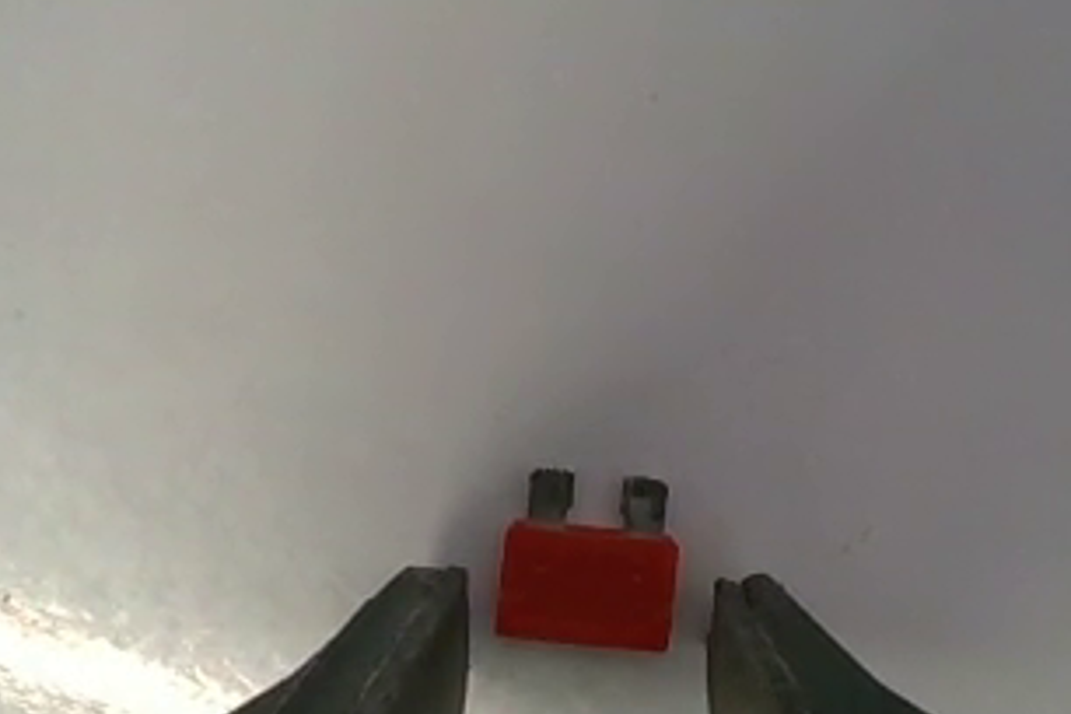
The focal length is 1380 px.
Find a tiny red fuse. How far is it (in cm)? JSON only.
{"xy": [596, 586], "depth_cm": 15.1}
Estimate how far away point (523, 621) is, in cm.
15.3
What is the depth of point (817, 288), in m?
0.146
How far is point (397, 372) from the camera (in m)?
0.147
